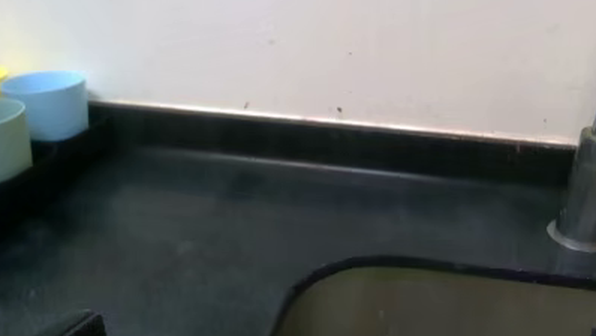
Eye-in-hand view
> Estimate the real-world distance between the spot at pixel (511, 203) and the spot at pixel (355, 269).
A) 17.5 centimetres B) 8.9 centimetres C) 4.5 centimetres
A)
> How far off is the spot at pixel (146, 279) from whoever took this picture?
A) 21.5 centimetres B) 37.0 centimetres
B)
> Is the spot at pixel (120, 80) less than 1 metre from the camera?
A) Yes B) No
A)
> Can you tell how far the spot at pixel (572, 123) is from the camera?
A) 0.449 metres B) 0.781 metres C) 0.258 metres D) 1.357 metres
A)
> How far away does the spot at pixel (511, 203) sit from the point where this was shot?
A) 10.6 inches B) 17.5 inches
B)
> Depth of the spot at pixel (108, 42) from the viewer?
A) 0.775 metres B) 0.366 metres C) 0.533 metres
C)
